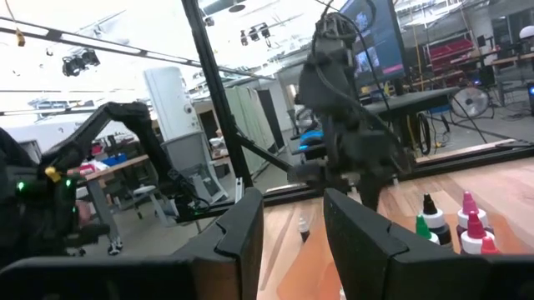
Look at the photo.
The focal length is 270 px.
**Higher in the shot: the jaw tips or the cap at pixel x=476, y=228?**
the jaw tips

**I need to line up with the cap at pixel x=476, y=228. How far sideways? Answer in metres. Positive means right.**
+0.194

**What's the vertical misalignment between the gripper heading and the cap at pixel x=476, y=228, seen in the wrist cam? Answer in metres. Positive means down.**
+0.108

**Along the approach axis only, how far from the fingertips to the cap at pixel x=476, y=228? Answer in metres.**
0.125

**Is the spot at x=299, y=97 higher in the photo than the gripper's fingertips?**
yes

